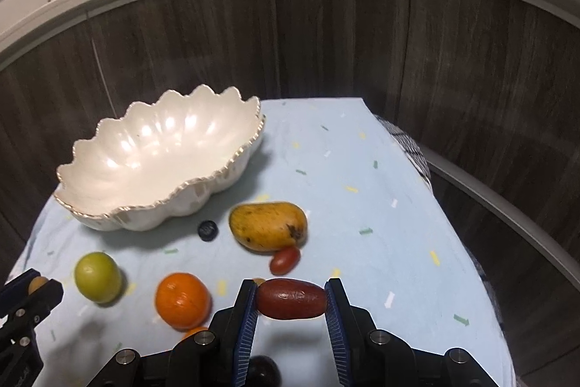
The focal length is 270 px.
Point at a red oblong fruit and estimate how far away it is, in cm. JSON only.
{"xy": [283, 298], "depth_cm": 10.8}
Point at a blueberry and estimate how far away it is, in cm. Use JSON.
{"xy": [263, 377], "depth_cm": 14.7}
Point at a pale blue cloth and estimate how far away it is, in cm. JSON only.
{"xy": [379, 229], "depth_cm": 24.9}
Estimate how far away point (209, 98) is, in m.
0.375
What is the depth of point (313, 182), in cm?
30.4
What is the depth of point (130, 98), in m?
0.474
